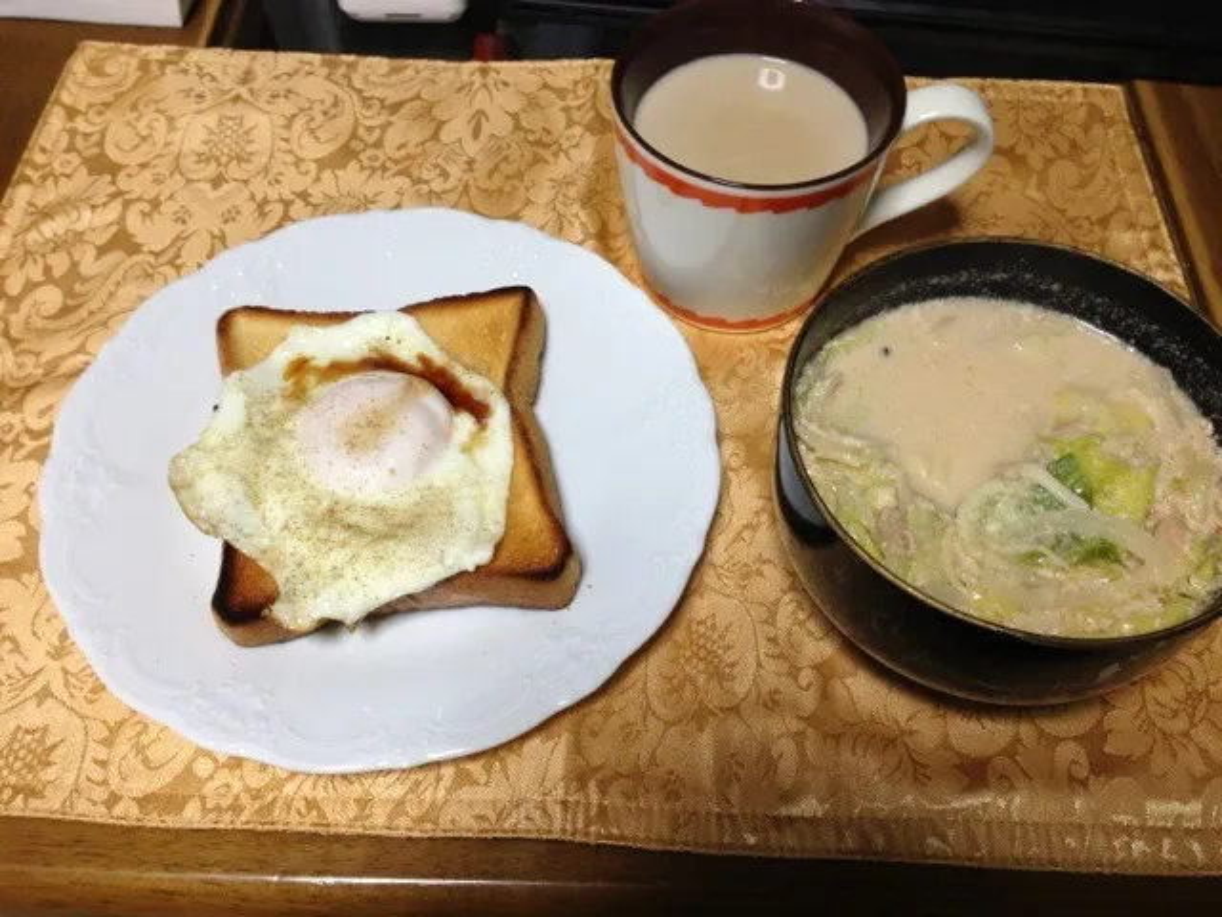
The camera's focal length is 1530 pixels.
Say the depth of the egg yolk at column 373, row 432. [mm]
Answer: 510 mm
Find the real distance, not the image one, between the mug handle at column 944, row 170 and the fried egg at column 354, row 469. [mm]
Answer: 239 mm
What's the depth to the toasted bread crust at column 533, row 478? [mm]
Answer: 512 mm
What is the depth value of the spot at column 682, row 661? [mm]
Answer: 504 mm
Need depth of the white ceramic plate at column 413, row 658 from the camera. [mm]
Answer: 492 mm
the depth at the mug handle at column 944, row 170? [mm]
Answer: 559 mm
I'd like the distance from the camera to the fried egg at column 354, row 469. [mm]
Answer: 511 mm
